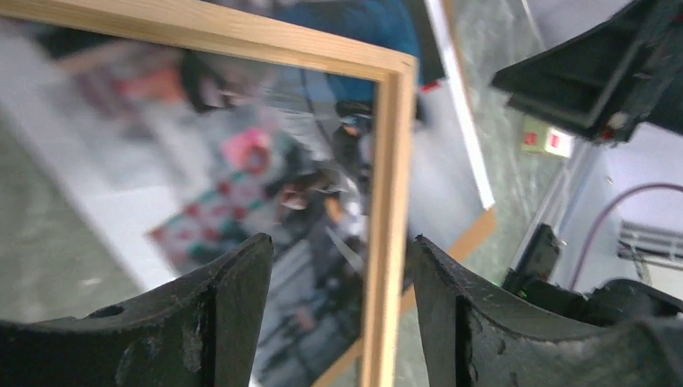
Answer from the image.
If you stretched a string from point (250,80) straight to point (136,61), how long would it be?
6.0 centimeters
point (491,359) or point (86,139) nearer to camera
point (491,359)
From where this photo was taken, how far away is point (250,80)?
23.3 centimeters
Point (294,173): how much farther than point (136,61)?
6.2 centimeters
